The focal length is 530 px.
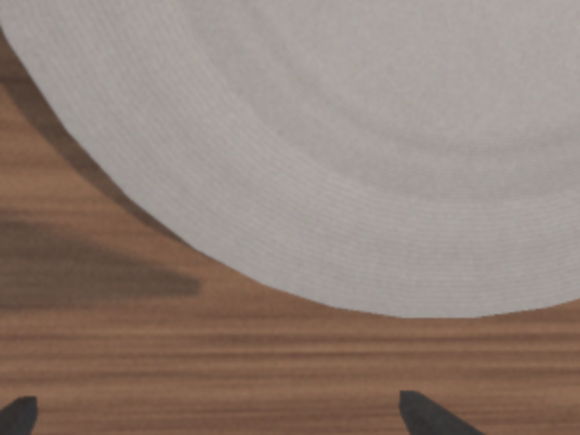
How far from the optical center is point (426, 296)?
0.156 meters

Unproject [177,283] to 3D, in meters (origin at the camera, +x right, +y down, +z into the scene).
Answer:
(-0.034, 0.020, 0.154)

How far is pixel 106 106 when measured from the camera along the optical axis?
109mm

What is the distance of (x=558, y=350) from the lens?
20.3cm

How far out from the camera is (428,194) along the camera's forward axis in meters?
0.146

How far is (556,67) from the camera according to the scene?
5.60 inches

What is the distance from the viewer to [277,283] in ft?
0.463

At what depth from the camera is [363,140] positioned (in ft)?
0.448

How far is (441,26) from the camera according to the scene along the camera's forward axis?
130 millimetres

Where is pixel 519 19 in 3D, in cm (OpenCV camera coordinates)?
(5.3, -4.7, 13.4)

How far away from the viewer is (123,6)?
102 millimetres
